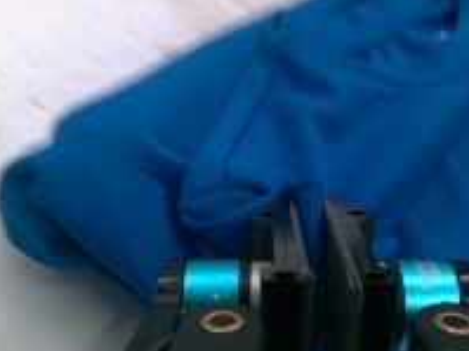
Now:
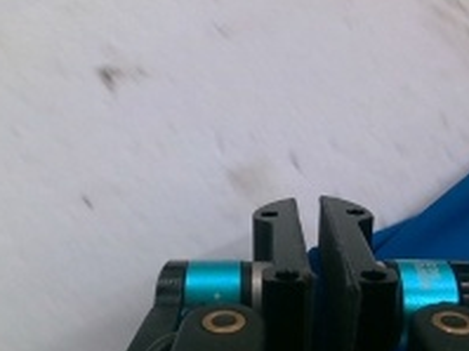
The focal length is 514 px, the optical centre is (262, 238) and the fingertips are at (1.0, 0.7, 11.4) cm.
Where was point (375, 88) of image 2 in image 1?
[65, 13]
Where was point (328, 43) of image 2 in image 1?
out of view
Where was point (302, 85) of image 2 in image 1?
out of view
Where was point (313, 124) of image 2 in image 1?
[6, 47]
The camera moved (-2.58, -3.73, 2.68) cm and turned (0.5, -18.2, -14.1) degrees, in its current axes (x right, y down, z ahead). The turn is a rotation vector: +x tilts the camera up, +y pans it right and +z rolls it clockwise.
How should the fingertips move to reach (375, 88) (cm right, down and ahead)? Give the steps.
In image 1: (65, 13)
Lens distortion: small
Without the rotation = (65, 13) rotated by (-0.5, 18.2, 14.1) degrees = (292, 10)
Disparity in x = 292 - 375 = -83 px
Pixels from centre = 292 - 262 = 30 px
Depth = (focal length * move right - pixels from centre * move ahead) / disparity = (514 * (-2.58) - 30 * 2.68) / (-83) = (-1326.12 - 80.4) / (-83) = -1406.52 / (-83) = 16.9 cm
Right of the camera = (x - centre x) * depth / focal length = (375 - 262) * 16.9 / 514 = 3.7 cm
Down from the camera = (y - centre y) * depth / focal length = (88 - 238) * 16.9 / 514 = -4.9 cm
Offset = (right, down, depth) - fingertips = (3.7, -4.9, 16.9) - (1.0, 0.7, 11.4) = (2.7, -5.6, 5.5) cm
Between the fingers? no
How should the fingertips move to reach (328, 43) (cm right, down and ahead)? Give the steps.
In image 1: out of view, so can't triangulate
Estimated depth ≈ 17.2 cm
Right of the camera = (x - centre x) * depth / focal length = (328 - 262) * 17.2 / 514 = 2.2 cm
Down from the camera = (y - centre y) * depth / focal length = (43 - 238) * 17.2 / 514 = -6.5 cm
Offset = (right, down, depth) - fingertips = (2.2, -6.5, 17.2) - (1.0, 0.7, 11.4) = (1.2, -7.2, 5.8) cm
Between the fingers? no
